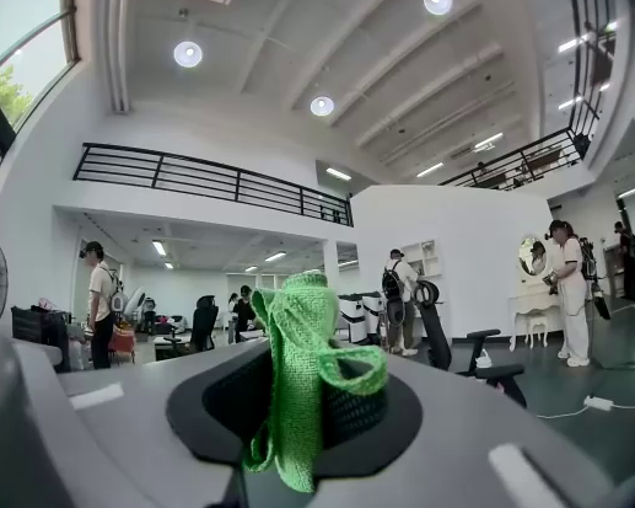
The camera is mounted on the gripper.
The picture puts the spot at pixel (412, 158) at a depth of 22.1 ft.
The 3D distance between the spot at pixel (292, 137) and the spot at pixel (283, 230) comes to 9.6 ft.
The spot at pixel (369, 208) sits 14.6 ft from the camera.
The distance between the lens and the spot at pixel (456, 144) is 18.4 ft.
